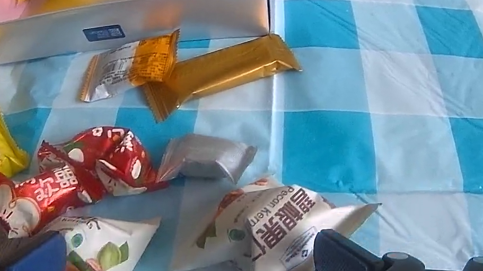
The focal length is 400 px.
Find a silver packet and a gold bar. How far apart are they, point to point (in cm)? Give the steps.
Silver packet: at (209, 156), depth ~ 20.9 cm
Gold bar: at (225, 74), depth ~ 25.3 cm
Offset in the image plane ~ 5.3 cm
Depth offset = 25.3 - 20.9 = 4.4 cm
Straight-line distance = sqrt(offset in the image plane**2 + depth offset**2) = sqrt(5.3**2 + 4.4**2) = 6.9 cm
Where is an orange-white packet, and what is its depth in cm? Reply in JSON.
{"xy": [130, 66], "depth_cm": 26.8}
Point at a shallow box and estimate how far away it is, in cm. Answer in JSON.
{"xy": [172, 16], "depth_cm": 27.2}
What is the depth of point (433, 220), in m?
0.184
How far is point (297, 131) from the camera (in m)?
0.232
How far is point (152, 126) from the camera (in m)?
0.255
